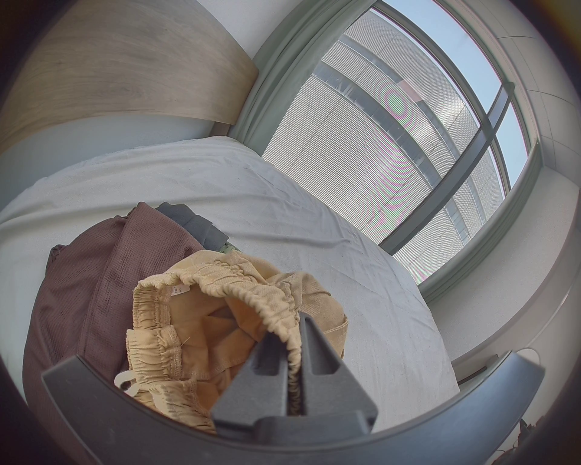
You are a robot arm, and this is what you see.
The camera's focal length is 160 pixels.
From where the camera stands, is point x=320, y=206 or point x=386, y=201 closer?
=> point x=320, y=206
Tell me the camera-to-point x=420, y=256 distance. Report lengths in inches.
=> approximately 50.9 in
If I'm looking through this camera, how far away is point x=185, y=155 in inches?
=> approximately 17.4 in
